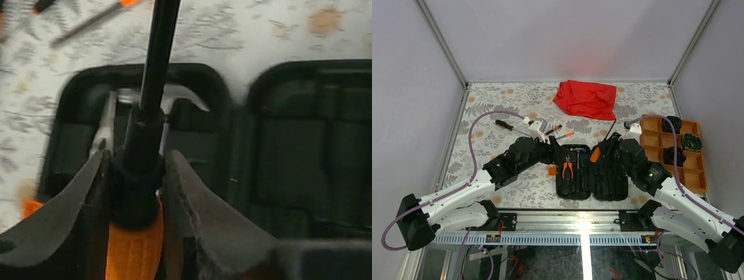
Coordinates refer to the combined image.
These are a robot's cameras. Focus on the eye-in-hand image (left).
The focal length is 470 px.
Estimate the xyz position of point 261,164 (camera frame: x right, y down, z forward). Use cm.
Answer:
(4.7, 1.5, 30.2)

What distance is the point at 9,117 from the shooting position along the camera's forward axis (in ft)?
1.372

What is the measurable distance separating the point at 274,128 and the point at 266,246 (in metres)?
0.232

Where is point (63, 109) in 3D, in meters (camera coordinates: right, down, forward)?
(-0.096, -0.024, 0.355)

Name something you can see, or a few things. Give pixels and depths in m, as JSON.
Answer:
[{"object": "orange-handled screwdriver", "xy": [135, 260], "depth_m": 0.155}]

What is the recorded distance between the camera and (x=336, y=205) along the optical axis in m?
0.280

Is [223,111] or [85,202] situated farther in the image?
[223,111]

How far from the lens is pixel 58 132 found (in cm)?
35.2

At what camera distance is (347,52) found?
306 mm

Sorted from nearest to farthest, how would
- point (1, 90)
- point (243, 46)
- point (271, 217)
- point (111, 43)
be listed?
point (271, 217)
point (243, 46)
point (111, 43)
point (1, 90)

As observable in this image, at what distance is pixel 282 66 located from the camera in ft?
0.962

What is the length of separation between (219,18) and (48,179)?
178 mm

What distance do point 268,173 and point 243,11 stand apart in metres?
0.122

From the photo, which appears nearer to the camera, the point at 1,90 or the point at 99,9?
the point at 99,9

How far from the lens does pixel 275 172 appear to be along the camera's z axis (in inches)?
11.70

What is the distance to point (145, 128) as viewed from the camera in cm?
12.1

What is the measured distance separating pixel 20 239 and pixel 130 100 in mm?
262

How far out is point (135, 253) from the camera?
15.3cm
